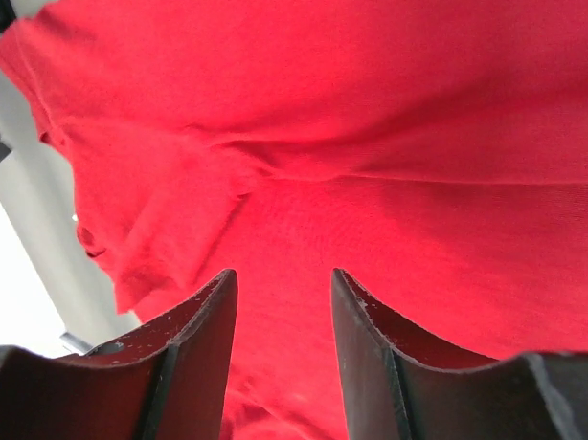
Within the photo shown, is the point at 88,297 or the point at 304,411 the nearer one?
the point at 304,411

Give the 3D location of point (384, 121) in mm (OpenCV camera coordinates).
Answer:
(37, -40, 152)

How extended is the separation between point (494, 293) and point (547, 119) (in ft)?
0.243

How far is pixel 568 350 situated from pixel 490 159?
0.283 feet

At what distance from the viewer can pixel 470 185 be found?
14.5cm

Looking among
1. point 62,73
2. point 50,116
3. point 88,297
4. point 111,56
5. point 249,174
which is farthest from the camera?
point 88,297

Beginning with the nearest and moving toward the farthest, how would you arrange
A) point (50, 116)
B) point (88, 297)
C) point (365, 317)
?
point (365, 317)
point (50, 116)
point (88, 297)

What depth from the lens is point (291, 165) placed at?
18.5 cm

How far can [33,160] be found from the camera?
0.385 meters

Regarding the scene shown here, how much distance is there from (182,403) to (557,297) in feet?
0.470

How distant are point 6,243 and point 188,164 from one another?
521 millimetres

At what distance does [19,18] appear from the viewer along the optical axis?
0.272 metres

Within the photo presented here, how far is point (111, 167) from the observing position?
0.961ft

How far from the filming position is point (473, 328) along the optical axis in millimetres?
171

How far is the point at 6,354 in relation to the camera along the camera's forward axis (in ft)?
0.108

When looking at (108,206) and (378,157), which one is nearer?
(378,157)

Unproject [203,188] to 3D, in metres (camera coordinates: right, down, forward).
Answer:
(-0.057, -0.020, 0.237)

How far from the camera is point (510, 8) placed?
11.1 cm

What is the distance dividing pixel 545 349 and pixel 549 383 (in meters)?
0.154

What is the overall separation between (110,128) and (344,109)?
0.191 metres

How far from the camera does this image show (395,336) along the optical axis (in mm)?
82

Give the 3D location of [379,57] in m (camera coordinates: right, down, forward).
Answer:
(0.032, -0.061, 0.140)

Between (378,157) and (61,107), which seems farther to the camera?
(61,107)
